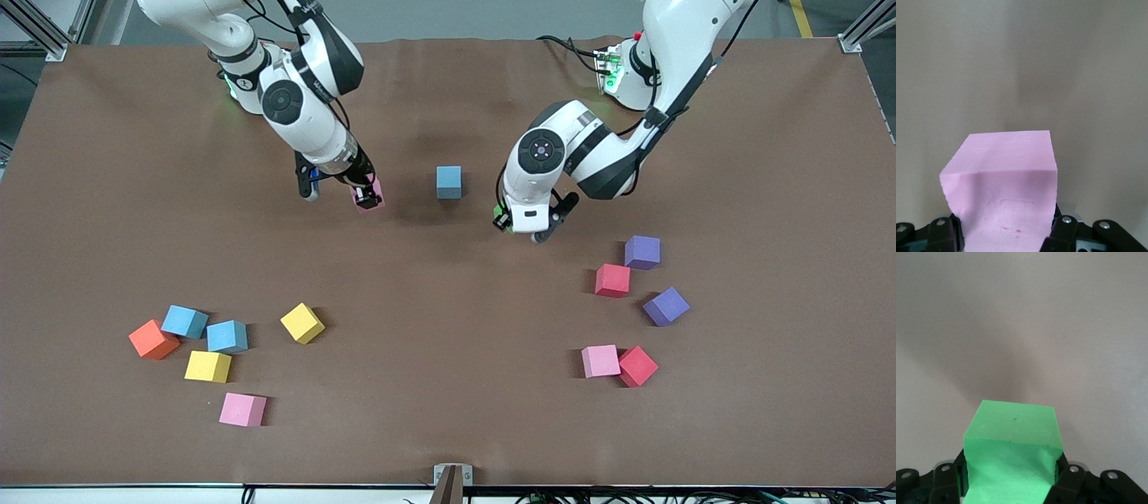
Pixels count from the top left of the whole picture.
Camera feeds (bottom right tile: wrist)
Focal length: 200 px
point (976, 455) distance from lens - 0.124 m
viewer distance to the green cube at pixel (1012, 446) - 0.120 m
estimated depth of point (937, 340) - 0.256 m
sensor-to-point (973, 298) distance - 0.236 m
